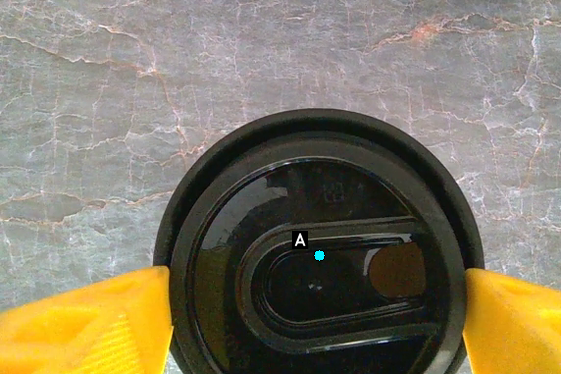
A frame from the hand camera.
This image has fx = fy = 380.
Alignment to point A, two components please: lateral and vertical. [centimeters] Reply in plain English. I'd say 0.0 centimeters left and 0.7 centimeters up.
